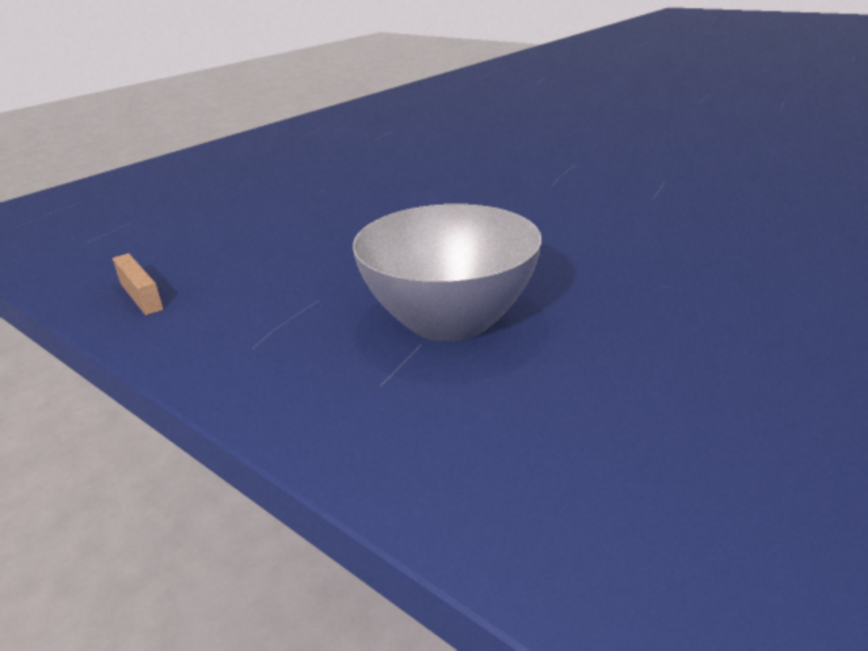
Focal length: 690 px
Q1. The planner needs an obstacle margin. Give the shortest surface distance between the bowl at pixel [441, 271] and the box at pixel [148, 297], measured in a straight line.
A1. About 14.4 cm.

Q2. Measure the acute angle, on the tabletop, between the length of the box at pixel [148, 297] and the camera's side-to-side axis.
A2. About 53°.

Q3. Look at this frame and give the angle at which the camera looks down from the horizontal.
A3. About 31°.

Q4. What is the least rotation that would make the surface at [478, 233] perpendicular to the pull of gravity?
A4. About 69°.

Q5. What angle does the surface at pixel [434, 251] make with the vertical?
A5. About 29°.

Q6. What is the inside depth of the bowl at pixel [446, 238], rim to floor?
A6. About 5.4 cm.

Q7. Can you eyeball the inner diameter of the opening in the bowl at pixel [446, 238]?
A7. About 11.0 cm.

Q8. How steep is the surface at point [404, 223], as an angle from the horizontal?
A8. About 79°.

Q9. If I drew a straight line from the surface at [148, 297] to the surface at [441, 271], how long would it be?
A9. About 19.7 cm.

